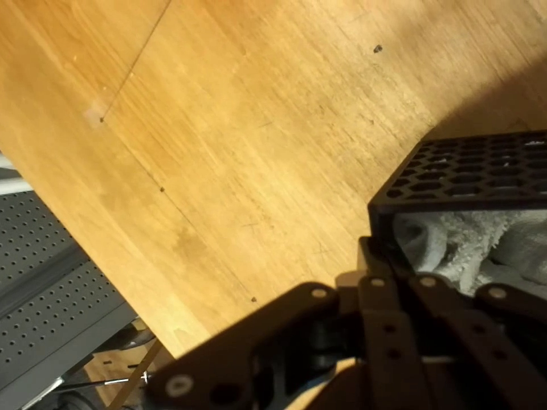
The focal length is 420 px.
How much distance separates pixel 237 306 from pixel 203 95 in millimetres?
200

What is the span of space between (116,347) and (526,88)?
6.162ft

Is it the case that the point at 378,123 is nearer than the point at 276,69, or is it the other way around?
the point at 378,123

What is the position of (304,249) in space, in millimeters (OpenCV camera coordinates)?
(27, 38, 353)

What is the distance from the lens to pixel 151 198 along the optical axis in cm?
41.4

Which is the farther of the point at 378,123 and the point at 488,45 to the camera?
the point at 378,123

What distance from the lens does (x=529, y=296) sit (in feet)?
0.374

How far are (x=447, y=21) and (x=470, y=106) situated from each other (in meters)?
0.054

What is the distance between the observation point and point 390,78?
275 millimetres

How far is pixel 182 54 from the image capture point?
1.129 feet

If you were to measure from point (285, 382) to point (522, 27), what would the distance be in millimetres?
238

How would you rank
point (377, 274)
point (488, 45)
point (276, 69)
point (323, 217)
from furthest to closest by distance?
point (323, 217) > point (276, 69) > point (488, 45) > point (377, 274)

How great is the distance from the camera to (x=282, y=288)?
1.240 ft

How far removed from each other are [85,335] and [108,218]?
0.707m

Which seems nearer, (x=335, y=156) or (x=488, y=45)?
(x=488, y=45)

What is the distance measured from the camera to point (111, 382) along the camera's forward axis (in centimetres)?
185.4

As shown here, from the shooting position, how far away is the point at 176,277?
1.433ft

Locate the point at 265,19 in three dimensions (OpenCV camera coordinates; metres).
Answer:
(-0.006, -0.134, 0.302)

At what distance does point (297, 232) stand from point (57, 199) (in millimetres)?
289

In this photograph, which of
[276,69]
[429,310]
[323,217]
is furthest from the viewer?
[323,217]

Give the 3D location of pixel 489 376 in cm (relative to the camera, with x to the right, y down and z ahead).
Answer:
(4.1, 3.3, 7.7)

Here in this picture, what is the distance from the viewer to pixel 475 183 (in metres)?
0.168

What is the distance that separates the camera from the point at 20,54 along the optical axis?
16.95 inches
